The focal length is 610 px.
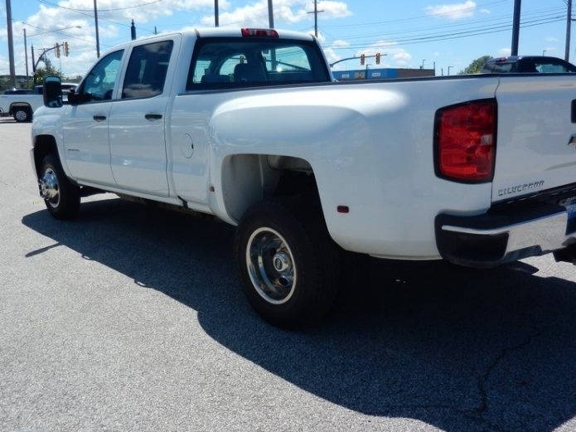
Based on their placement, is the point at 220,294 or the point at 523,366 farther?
the point at 220,294

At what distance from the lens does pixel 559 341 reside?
3.63m

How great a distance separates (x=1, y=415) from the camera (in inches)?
115

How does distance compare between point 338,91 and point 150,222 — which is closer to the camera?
point 338,91

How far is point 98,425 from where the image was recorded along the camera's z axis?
281cm

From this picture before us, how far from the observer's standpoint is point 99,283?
482 cm

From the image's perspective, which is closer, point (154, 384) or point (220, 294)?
point (154, 384)

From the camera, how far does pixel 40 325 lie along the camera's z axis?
3976 millimetres

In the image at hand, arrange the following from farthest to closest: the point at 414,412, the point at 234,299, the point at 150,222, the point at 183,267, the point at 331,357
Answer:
the point at 150,222, the point at 183,267, the point at 234,299, the point at 331,357, the point at 414,412

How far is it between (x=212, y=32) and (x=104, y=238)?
2.49m

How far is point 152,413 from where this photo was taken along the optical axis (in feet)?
9.56

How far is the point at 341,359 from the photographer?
346 cm

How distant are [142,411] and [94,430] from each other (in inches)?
9.8

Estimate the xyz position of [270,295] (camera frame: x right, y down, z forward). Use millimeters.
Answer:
(-113, 513, 3956)

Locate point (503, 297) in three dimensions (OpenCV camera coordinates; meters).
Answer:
(1.51, 0.57, 4.37)

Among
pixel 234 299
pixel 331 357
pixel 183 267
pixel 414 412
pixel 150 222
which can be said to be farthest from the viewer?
pixel 150 222

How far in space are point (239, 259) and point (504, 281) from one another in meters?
2.06

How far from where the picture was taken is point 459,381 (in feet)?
10.5

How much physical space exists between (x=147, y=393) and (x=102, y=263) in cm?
253

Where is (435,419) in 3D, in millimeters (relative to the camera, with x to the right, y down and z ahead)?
(673, 932, 2838)

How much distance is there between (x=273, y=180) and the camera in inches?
171

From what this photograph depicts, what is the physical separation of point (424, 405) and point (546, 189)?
136 centimetres

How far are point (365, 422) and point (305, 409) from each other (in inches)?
11.6
